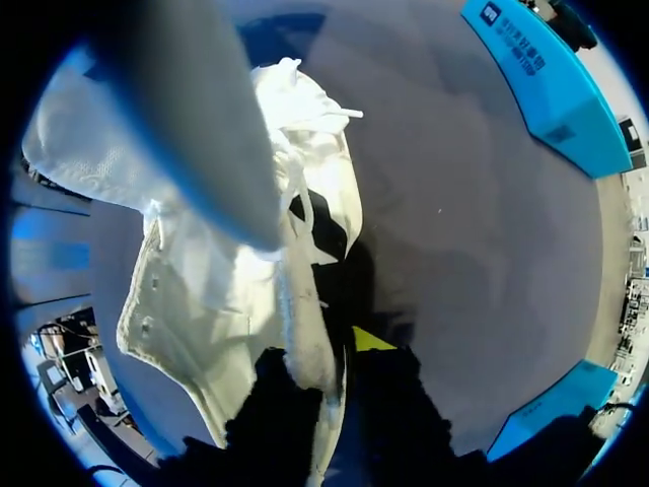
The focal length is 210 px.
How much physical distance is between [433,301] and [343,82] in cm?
22.1

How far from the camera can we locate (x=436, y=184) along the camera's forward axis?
0.164 m

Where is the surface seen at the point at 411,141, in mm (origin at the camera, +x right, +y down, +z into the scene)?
(64, -95, 164)

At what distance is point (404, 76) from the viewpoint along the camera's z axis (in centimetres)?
16.5

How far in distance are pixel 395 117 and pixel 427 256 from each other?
0.128 metres

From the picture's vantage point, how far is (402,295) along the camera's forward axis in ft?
0.530

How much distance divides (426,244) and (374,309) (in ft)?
0.221

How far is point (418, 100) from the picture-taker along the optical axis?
165mm

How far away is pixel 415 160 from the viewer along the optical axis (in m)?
0.164

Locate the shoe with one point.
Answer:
(224, 294)

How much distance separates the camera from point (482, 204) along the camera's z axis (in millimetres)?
165

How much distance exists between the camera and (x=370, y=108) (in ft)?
0.536

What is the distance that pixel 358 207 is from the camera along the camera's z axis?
0.156 meters

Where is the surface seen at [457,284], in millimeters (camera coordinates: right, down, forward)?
(104, 31, 163)

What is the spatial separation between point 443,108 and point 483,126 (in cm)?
5.2
